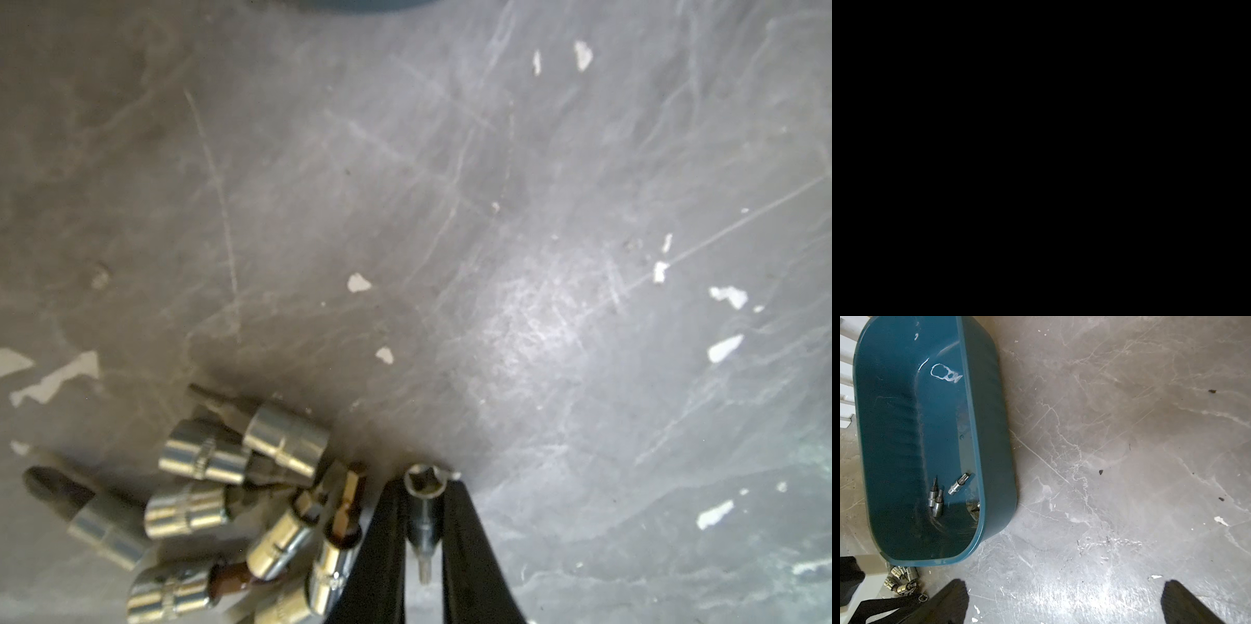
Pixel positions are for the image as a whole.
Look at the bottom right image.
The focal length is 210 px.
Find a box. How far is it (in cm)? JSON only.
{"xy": [924, 429], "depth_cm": 28.6}
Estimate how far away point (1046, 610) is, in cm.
22.4
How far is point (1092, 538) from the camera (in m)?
0.206
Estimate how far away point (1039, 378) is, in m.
0.228
